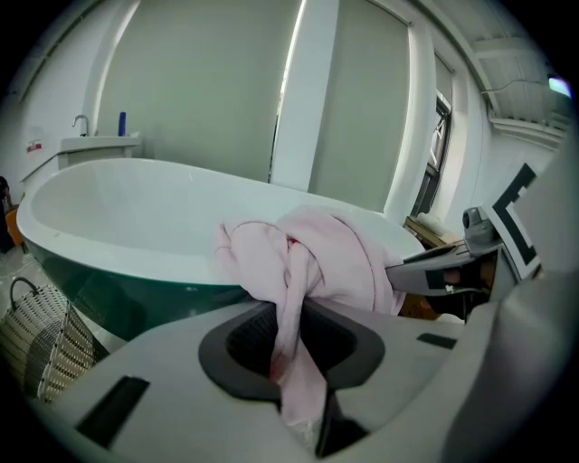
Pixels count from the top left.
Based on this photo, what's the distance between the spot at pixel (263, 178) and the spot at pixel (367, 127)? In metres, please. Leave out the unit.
0.82
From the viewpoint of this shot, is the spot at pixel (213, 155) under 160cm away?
Yes.
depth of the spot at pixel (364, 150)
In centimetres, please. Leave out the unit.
82
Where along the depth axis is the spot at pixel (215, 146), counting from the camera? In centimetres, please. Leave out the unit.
69
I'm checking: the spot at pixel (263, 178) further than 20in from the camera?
Yes.
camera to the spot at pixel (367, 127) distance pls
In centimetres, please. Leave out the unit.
74
